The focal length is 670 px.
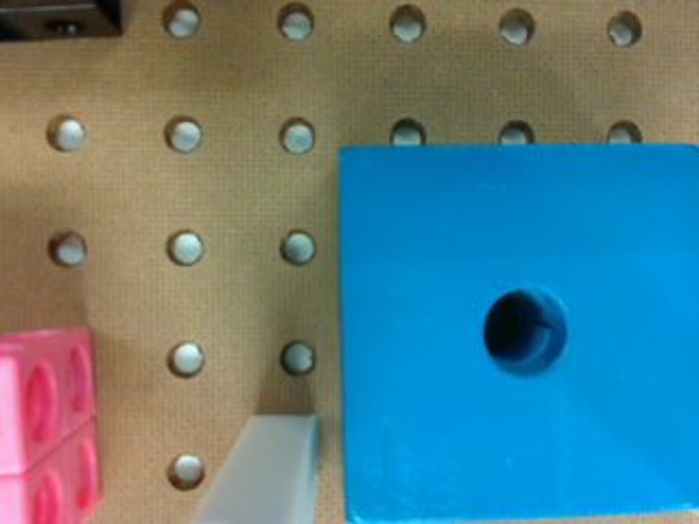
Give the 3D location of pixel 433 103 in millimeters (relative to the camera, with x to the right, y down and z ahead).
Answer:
(18, -35, 149)

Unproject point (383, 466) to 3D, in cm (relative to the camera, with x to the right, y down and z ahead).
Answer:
(0.6, 3.6, 11.9)

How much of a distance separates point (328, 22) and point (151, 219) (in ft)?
0.189

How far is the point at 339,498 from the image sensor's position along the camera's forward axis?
0.149m

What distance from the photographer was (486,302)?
0.394 ft

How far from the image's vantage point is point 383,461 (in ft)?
0.392

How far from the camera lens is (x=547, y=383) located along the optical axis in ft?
0.397

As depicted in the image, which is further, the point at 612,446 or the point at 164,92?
the point at 164,92

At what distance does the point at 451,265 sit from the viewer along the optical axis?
0.394 feet

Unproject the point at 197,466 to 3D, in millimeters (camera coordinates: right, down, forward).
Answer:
(-34, 45, 148)

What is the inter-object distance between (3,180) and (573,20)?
0.129 meters

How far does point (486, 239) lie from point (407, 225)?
0.014m

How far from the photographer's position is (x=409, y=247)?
0.120 m

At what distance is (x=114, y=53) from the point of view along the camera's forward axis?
14.5 centimetres

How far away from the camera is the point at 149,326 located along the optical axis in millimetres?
146

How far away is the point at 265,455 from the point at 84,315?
0.174 ft

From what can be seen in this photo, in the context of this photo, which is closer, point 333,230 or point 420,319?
point 420,319

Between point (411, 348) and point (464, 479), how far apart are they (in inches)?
0.99

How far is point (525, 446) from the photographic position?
12.1cm

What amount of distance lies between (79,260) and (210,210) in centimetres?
3.0

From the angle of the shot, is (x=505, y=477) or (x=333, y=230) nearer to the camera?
(x=505, y=477)
